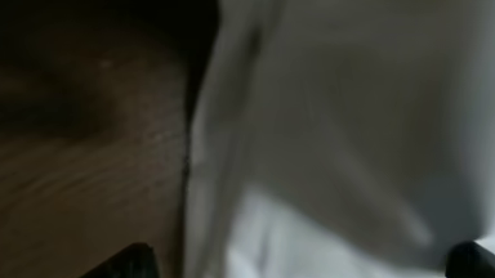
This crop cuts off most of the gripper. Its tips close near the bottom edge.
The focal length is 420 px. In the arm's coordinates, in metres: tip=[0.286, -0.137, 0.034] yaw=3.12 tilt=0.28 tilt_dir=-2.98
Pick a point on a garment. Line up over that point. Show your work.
Garment: at (454, 97)
Where the gripper would land: (271, 186)
Error right in the picture: about 0.059 m
Error up in the picture: about 0.023 m
Picture right, in the arm's axes = (cos(yaw), sin(yaw)) = (cos(3.12), sin(3.12)) = (-1.000, 0.022)
Picture up, in the arm's axes = (-sin(yaw), cos(yaw)) = (-0.022, -1.000)
Move = error right * picture right + error up * picture up = 0.059 * (-1.000, 0.022) + 0.023 * (-0.022, -1.000) = (-0.060, -0.022) m
New position = tip + move = (0.286, -0.137) + (-0.060, -0.022) = (0.226, -0.159) m
Distance to move = sqrt((-0.060)^2 + (-0.022)^2) = 0.064 m
Lined up before the move (within 0.02 m)? 0.064 >= 0.02, so no
